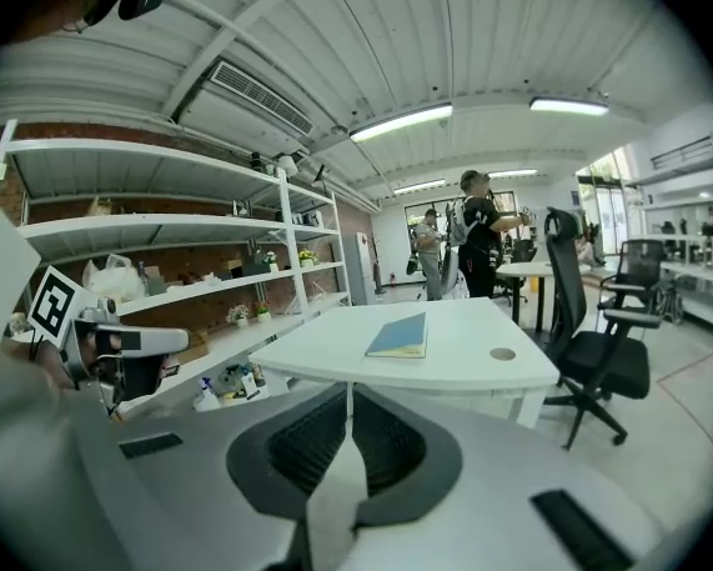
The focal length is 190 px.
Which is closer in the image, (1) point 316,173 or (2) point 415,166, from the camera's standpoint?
(1) point 316,173

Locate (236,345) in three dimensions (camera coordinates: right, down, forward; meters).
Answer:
(-0.794, 0.394, 1.087)

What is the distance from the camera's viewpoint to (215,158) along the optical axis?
1.499m

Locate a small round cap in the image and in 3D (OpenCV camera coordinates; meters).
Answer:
(505, 351), at (0.334, 0.145, 0.349)

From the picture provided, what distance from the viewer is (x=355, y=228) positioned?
191.31 inches

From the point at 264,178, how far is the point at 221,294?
1132mm

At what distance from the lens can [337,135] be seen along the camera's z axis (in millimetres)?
2244

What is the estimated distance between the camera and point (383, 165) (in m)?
3.537

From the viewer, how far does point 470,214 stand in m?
1.414

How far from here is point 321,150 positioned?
2389 millimetres

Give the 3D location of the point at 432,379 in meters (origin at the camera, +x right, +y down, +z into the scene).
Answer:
(0.147, 0.179, 0.326)

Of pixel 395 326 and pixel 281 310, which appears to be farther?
pixel 281 310

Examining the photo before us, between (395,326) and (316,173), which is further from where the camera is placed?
(316,173)

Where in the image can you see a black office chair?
(585, 339)

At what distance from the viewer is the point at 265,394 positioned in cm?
116.0

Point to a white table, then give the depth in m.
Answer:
(447,367), 0.349 m

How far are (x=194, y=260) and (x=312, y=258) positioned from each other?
3.755 ft

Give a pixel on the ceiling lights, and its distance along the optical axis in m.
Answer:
(403, 121), 1.706 m

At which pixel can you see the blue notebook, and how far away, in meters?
(398, 336), 0.494 meters

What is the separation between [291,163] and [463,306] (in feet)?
6.676

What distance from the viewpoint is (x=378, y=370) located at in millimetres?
388

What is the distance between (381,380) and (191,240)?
1758mm
